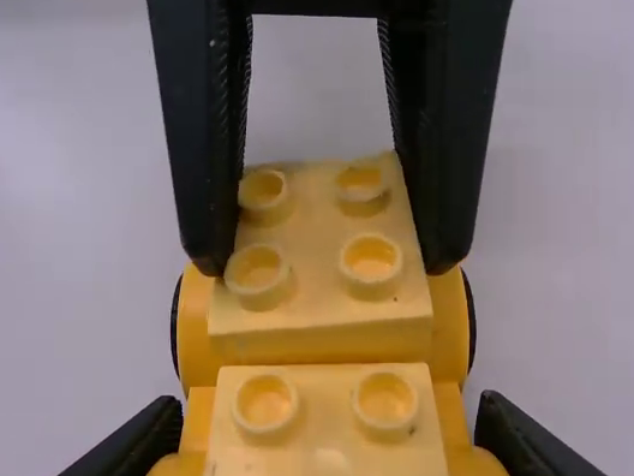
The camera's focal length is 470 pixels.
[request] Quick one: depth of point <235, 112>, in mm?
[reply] Approx. 77 mm.
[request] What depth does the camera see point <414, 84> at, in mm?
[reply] Approx. 93 mm.
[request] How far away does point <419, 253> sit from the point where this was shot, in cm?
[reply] Approx. 7.6 cm.
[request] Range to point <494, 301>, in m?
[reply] Approx. 0.127 m.
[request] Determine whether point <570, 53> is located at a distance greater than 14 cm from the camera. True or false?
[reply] True.
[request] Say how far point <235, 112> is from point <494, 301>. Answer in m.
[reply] Approx. 0.088 m.
